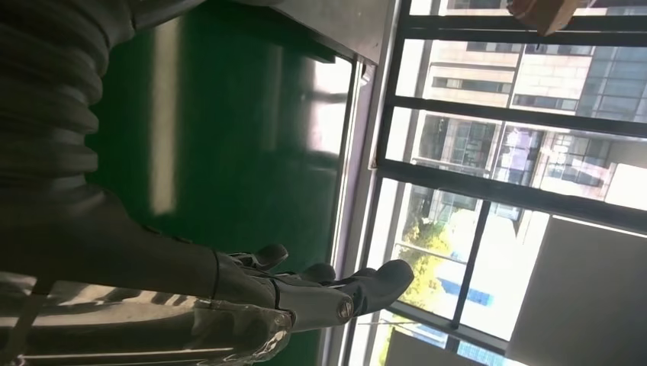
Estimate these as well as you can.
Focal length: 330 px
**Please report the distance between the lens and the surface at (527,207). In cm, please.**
~236.8 centimeters

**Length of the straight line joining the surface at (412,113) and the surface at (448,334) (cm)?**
~186.7 centimeters

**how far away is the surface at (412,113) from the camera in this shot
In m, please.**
~2.767 meters

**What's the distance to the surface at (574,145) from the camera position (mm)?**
~2244 millimeters

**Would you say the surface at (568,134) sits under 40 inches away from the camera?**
no

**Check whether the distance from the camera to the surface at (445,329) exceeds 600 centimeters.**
no

